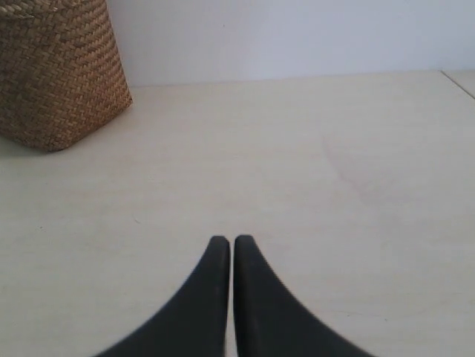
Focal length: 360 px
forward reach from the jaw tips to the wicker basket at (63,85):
37 cm
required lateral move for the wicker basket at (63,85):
left
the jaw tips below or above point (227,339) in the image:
above
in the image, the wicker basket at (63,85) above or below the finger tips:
above
